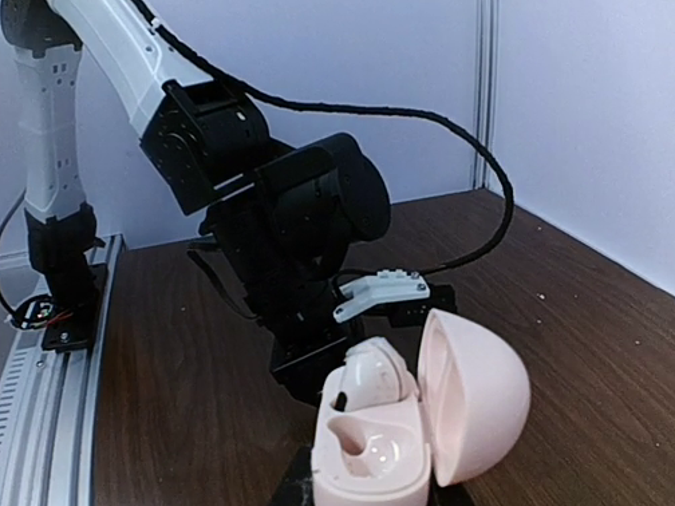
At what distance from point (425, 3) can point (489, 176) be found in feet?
1.24

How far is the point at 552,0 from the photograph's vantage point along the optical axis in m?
0.62

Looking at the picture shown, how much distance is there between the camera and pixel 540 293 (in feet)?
1.78

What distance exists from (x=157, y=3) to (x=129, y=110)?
42.9 centimetres

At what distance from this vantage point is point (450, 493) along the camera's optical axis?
67mm

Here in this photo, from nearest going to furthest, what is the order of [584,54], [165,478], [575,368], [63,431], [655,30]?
[165,478] < [63,431] < [575,368] < [655,30] < [584,54]

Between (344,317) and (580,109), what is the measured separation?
22.12 inches

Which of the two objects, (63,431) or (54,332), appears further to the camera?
(54,332)

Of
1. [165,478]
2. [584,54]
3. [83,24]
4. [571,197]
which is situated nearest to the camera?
[83,24]

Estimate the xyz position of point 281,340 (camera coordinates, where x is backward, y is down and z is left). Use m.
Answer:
(-0.332, 0.065, 0.041)

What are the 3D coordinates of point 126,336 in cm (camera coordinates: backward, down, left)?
(-49.2, 10.0, 24.8)

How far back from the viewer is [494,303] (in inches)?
20.88

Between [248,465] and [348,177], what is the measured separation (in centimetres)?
24.5

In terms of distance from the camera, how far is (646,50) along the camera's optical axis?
483mm

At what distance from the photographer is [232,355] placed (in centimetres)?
46.7

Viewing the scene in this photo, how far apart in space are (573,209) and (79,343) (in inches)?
29.72

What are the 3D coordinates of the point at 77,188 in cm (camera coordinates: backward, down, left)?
(-46.2, -7.0, 30.1)

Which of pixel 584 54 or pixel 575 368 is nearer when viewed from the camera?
pixel 575 368

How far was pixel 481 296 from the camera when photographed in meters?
0.55

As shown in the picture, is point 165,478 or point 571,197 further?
point 571,197

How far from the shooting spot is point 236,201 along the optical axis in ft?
0.97

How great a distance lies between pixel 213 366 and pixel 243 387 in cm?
4.7

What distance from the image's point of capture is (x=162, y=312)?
0.54m
